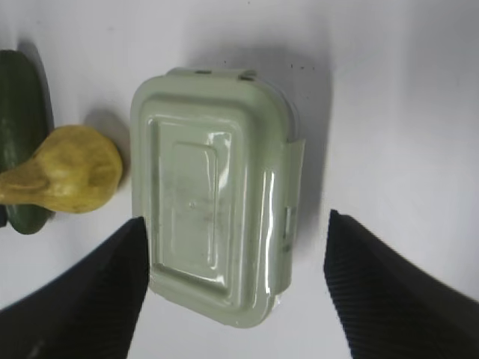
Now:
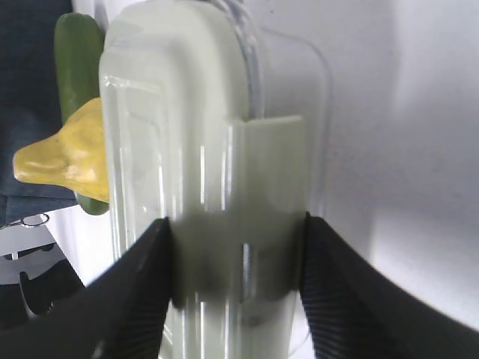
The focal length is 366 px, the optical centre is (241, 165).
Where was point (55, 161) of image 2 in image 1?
[35, 182]
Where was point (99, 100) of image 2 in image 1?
[66, 128]
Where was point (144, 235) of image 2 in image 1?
on the gripper
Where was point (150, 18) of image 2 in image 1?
[181, 80]
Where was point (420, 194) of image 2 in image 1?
[325, 167]
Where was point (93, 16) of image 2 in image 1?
[16, 50]
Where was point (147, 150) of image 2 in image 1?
[178, 159]
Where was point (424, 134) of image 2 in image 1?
[324, 137]
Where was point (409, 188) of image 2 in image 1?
[319, 165]
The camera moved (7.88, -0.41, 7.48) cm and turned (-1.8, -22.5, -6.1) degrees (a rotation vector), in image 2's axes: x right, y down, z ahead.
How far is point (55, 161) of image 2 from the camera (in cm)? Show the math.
Same point in image 1: (35, 182)
Lens distortion: small
Without the rotation = (35, 182) rotated by (1.8, 22.5, 6.1) degrees = (197, 157)
Parallax in x = 197 - 55 = 142 px
Pixels from centre = 197 - 241 = -44 px
Depth = (focal length × move right - pixels from centre × move ahead) / parallax = (366 × 7.88 - (-44) × 7.48) / 142 = (2884.08 - (-329.12)) / 142 = 3213.2 / 142 = 22.6 cm
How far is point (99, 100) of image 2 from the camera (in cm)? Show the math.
Same point in image 1: (66, 128)
Lens distortion: small
Without the rotation = (66, 128) rotated by (1.8, 22.5, 6.1) degrees = (226, 111)
Parallax in x = 226 - 99 = 127 px
Pixels from centre = 226 - 241 = -15 px
Depth = (focal length × move right - pixels from centre × move ahead) / parallax = (366 × 7.88 - (-15) × 7.48) / 127 = (2884.08 - (-112.2)) / 127 = 2996.28 / 127 = 23.6 cm
